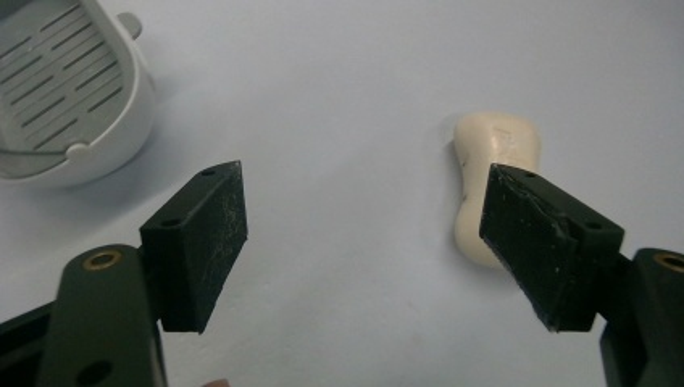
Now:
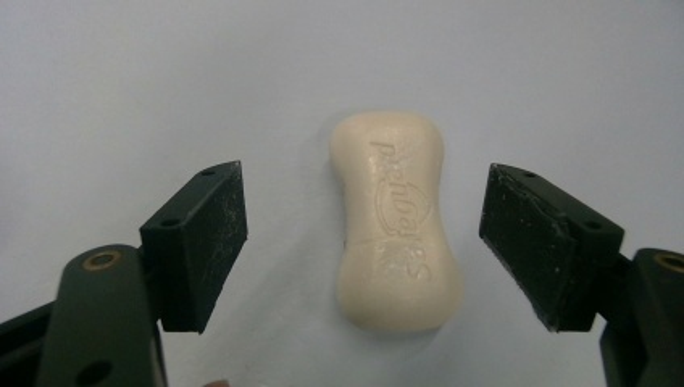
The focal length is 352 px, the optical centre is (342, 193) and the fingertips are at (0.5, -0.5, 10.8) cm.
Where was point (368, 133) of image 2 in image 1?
[492, 120]
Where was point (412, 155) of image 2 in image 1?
[522, 141]
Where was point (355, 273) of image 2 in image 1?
[476, 215]
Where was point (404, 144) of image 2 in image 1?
[517, 132]
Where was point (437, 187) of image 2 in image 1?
[537, 167]
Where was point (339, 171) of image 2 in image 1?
[464, 147]
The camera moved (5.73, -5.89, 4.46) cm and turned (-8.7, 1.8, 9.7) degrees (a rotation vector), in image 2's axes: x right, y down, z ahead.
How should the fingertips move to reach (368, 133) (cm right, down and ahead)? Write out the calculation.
Match in image 1: (492, 120)
Lens distortion: small
With the camera's turn undone = (492, 120) rotated by (8.7, -1.8, -9.7) degrees = (467, 39)
Parallax in x = 467 - 368 = 99 px
Pixels from centre = 467 - 342 = 125 px
Depth = (focal length * move right - pixels from centre * move ahead) / parallax = (352 * 5.73 - 125 * 4.46) / 99 = (2016.96 - 557.5) / 99 = 1459.46 / 99 = 14.7 cm
Right of the camera = (x - centre x) * depth / focal length = (368 - 342) * 14.7 / 352 = 1.1 cm
Down from the camera = (y - centre y) * depth / focal length = (133 - 193) * 14.7 / 352 = -2.5 cm
From the fingertips = (right, down, depth) - fingertips = (1.1, -2.5, 14.7) - (0.5, -0.5, 10.8) = (0.6, -2.0, 3.9) cm
Is that point where the fingertips would close? no
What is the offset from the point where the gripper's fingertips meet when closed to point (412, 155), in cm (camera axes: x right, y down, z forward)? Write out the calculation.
Match in image 1: (522, 141)
Lens distortion: small
With the camera's turn undone = (522, 141) rotated by (8.7, -1.8, -9.7) degrees = (499, 56)
Parallax in y = 56 - 155 = -99 px
Pixels from centre = 56 - 193 = -137 px
Depth = (focal length * move down - pixels from centre * move ahead) / parallax = (352 * (-5.89) - (-137) * 4.46) / (-99) = (-2073.28 - (-611.02)) / (-99) = -1462.26 / (-99) = 14.8 cm
Right of the camera = (x - centre x) * depth / focal length = (412 - 342) * 14.8 / 352 = 2.9 cm
Down from the camera = (y - centre y) * depth / focal length = (155 - 193) * 14.8 / 352 = -1.6 cm
From the fingertips = (right, down, depth) - fingertips = (2.9, -1.6, 14.8) - (0.5, -0.5, 10.8) = (2.4, -1.1, 4.0) cm
Is that point where the fingertips would close? no
